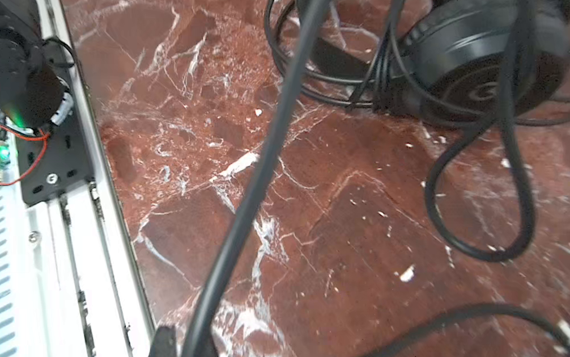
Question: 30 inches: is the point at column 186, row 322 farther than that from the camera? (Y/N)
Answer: N.

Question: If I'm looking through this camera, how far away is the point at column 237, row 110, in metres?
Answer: 0.364 metres.

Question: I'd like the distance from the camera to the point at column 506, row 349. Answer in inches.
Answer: 11.7 inches.

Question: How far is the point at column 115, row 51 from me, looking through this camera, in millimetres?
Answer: 395 millimetres.

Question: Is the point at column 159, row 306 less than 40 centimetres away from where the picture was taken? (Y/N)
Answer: Y.

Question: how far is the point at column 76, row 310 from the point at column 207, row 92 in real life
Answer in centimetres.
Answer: 21.8 centimetres.

